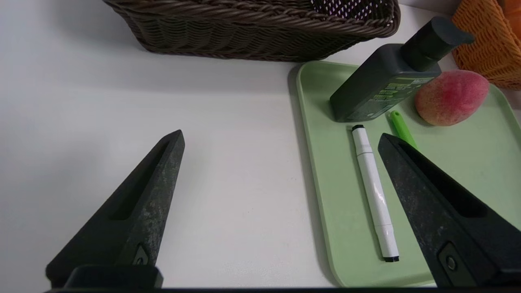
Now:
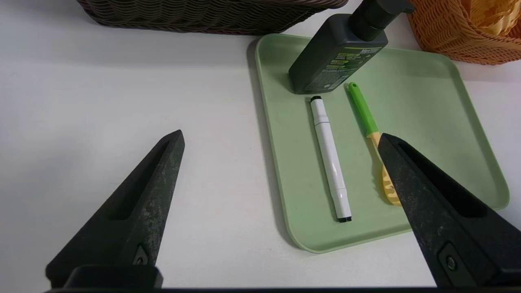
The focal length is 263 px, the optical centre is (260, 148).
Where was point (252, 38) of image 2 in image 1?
[293, 65]
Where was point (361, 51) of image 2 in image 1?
[413, 81]
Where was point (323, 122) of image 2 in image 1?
[366, 152]
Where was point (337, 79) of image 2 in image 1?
[382, 108]
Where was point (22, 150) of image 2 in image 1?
[71, 174]
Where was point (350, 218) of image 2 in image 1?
[397, 258]
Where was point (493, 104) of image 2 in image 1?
out of view
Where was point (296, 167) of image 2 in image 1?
[339, 199]
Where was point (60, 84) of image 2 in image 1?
[109, 109]
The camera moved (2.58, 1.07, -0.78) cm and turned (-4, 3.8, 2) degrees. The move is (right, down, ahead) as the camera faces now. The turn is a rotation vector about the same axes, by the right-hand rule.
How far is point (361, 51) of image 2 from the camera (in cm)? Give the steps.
Match in image 1: (413, 81)
Lens distortion: small
Corrected for the turn = (413, 81) rotated by (4, -3.8, -2) degrees = (391, 59)
Parallax in x = 391 - 361 = 30 px
Pixels from centre = 391 - 260 = 131 px
Depth = (focal length * move right - pixels from centre * move ahead) / parallax = (263 * 2.58 - 131 * (-0.78)) / 30 = (678.54 - (-102.18)) / 30 = 780.72 / 30 = 26.0 cm
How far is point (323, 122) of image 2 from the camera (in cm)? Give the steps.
Match in image 1: (366, 152)
Lens distortion: small
Corrected for the turn = (366, 152) rotated by (4, -3.8, -2) degrees = (346, 130)
Parallax in x = 346 - 323 = 23 px
Pixels from centre = 346 - 260 = 86 px
Depth = (focal length * move right - pixels from centre * move ahead) / parallax = (263 * 2.58 - 86 * (-0.78)) / 23 = (678.54 - (-67.08)) / 23 = 745.62 / 23 = 32.4 cm
